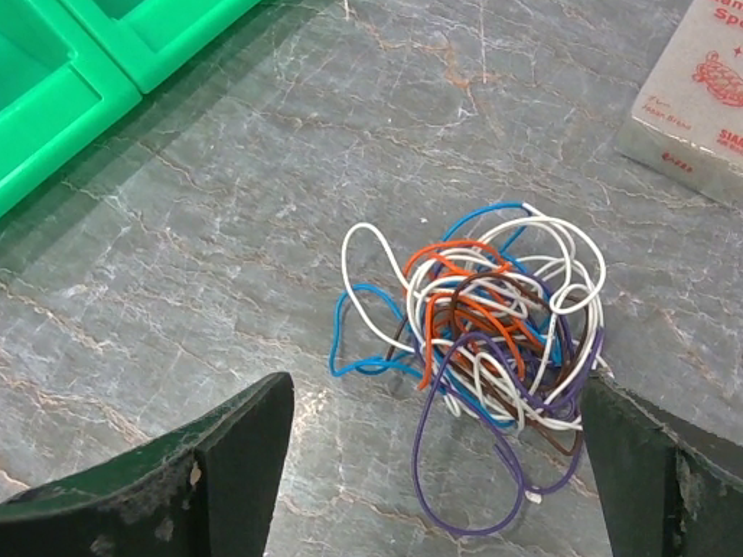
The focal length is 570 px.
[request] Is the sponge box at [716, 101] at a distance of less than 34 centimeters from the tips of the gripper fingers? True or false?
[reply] True
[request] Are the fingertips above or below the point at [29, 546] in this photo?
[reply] Above
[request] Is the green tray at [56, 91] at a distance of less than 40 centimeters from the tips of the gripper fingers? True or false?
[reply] True
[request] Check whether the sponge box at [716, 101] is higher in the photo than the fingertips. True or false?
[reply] True
